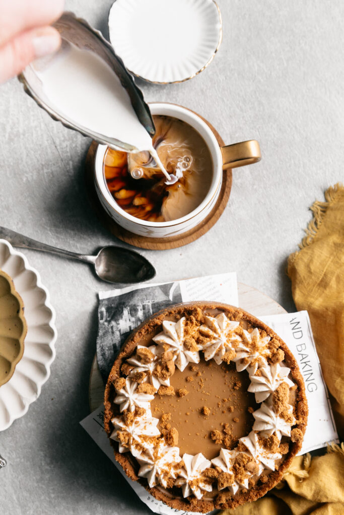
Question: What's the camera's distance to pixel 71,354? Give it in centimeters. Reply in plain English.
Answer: Roughly 56 cm.

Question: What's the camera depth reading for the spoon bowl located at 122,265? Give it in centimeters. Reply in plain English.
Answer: Maybe 56 cm.

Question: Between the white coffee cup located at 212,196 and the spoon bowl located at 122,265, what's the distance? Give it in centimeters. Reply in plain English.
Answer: 9 cm

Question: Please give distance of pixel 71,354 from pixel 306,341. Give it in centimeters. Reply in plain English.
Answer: I get 19 cm.

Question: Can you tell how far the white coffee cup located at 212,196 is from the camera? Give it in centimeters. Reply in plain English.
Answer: Estimated at 52 cm.

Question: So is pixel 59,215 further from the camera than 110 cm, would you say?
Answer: No.

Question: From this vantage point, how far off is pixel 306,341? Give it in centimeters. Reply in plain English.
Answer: About 56 cm from the camera.

